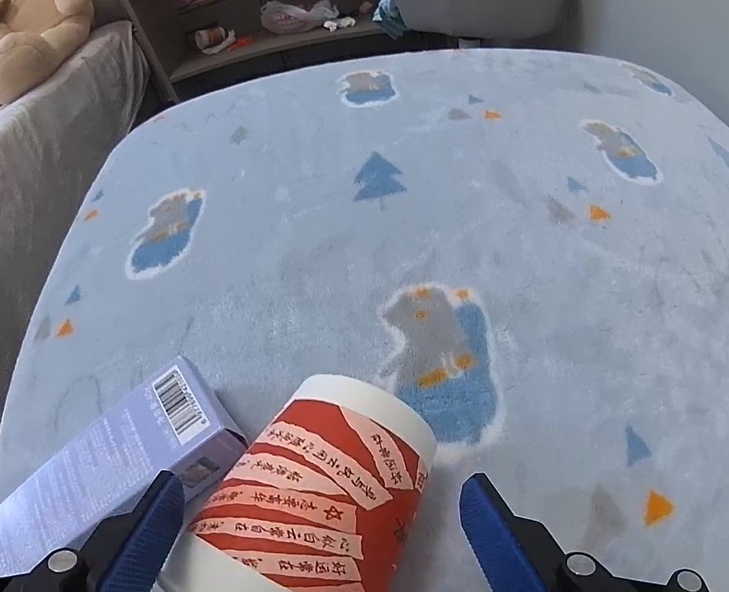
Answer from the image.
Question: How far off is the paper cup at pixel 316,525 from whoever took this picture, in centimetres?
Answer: 8.9 centimetres.

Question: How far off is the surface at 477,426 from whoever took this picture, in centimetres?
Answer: 16.1 centimetres.

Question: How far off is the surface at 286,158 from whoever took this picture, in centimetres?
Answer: 29.9 centimetres.

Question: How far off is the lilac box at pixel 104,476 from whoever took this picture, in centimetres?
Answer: 13.0 centimetres.

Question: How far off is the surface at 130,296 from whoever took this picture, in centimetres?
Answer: 23.4 centimetres.

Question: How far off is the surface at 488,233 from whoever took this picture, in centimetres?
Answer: 22.7 centimetres.

